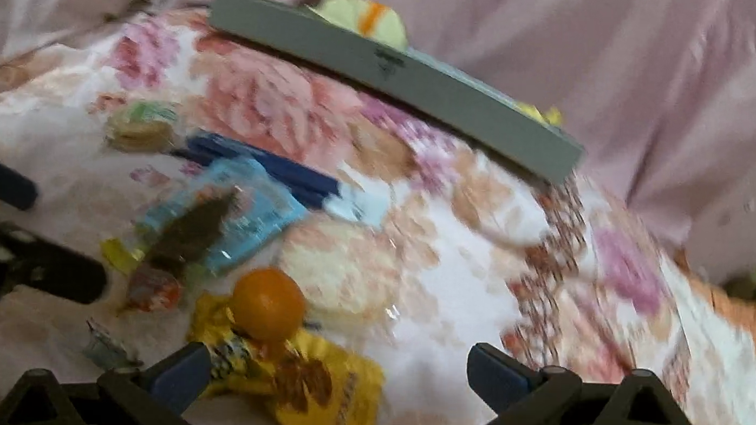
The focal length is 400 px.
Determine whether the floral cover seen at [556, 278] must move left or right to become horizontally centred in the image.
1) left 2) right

1) left

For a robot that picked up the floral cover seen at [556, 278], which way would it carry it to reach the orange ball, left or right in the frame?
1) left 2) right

1) left

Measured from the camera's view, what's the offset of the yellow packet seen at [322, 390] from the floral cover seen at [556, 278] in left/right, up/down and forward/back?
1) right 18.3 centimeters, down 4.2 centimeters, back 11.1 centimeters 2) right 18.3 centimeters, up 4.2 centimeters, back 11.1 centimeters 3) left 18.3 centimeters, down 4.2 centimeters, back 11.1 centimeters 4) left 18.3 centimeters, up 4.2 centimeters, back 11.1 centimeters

3) left 18.3 centimeters, down 4.2 centimeters, back 11.1 centimeters

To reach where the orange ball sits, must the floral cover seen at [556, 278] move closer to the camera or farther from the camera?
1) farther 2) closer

2) closer

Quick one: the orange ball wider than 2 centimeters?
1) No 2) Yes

2) Yes

